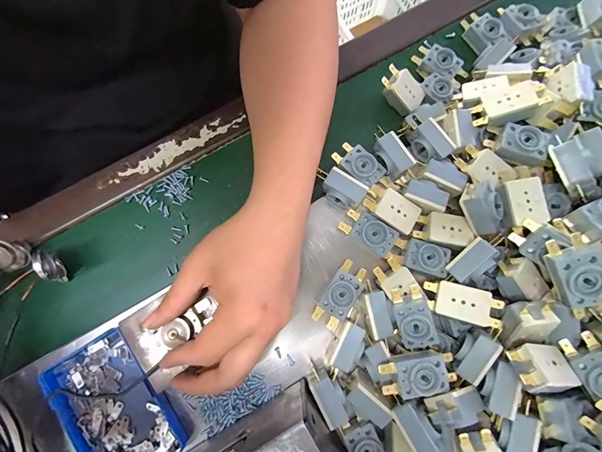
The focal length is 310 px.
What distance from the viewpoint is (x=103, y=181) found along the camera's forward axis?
12.02 inches

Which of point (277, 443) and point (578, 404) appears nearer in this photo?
point (277, 443)

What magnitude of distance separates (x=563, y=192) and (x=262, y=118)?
260 mm

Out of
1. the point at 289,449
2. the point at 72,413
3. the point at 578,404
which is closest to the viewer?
the point at 289,449

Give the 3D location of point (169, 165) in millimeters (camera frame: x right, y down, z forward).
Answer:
(-134, -62, 311)

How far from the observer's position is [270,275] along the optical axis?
0.706ft

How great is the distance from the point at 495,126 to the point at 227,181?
252mm

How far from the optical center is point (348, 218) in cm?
28.2

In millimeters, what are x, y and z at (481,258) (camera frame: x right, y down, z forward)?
(143, 26, 243)

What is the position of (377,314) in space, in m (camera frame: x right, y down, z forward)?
(0.063, 0.073, 0.250)

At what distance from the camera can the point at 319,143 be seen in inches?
10.51

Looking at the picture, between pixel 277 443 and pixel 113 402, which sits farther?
pixel 113 402

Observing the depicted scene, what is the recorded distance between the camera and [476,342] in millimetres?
232

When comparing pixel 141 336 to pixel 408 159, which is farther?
pixel 408 159

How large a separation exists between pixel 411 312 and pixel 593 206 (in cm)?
15.8

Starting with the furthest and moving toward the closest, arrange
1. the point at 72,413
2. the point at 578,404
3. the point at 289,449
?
the point at 72,413 > the point at 578,404 > the point at 289,449

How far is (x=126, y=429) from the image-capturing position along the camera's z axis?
0.251 meters

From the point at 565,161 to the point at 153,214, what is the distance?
0.363 metres

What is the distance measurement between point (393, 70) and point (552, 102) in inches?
5.45

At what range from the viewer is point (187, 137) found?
1.033 feet

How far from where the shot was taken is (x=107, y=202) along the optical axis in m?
0.304

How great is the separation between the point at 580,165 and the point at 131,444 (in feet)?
1.377

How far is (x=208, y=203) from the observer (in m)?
0.308
